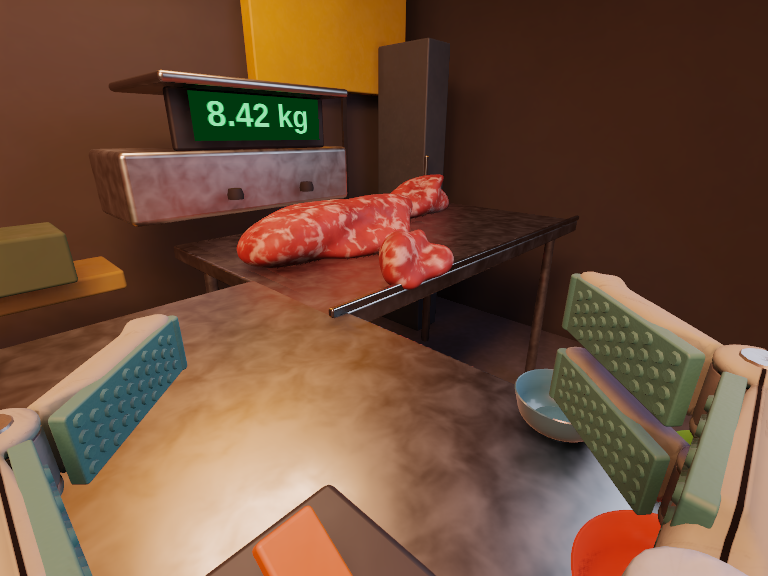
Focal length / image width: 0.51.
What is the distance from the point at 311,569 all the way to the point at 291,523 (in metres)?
0.03

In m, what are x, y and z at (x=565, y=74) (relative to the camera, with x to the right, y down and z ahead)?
(1.003, -1.180, 2.228)

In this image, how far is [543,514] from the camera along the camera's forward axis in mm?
414

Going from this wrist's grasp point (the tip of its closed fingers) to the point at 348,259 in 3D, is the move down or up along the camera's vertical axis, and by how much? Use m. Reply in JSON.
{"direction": "up", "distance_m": 0.104}

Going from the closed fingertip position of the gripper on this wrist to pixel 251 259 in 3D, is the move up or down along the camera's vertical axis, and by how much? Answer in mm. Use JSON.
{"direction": "up", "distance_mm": 94}

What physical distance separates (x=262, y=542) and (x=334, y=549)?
49 millimetres

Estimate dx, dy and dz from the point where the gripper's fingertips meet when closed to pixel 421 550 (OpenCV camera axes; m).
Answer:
(0.038, 0.230, 0.248)

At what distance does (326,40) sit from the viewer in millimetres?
2067

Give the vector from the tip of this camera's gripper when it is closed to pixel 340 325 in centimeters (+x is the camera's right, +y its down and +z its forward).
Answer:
(-8.5, 6.0, 68.8)

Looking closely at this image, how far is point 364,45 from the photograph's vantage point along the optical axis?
7.372ft

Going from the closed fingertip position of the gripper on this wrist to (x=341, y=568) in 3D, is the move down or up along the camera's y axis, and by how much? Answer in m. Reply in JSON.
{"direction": "down", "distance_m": 0.172}

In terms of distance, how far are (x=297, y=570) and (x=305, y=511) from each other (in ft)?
0.11

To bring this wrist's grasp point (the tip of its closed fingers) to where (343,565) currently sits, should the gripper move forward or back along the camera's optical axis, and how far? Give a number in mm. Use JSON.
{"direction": "forward", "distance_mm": 144}

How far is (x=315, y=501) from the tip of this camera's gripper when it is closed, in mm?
271

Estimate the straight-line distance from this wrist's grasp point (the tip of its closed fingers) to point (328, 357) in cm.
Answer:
58.9

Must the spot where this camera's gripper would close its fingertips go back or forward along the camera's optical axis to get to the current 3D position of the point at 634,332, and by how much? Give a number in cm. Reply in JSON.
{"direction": "back", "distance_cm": 3.5}

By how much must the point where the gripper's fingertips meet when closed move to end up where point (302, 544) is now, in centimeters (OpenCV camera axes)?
(-5.1, 15.6, 14.1)

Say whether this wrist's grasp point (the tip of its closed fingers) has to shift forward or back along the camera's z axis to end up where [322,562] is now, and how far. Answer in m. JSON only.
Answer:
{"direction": "forward", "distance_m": 0.139}

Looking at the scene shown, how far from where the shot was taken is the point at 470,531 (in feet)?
1.30

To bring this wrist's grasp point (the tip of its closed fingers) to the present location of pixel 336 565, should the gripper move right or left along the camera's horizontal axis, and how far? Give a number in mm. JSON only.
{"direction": "left", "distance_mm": 29}
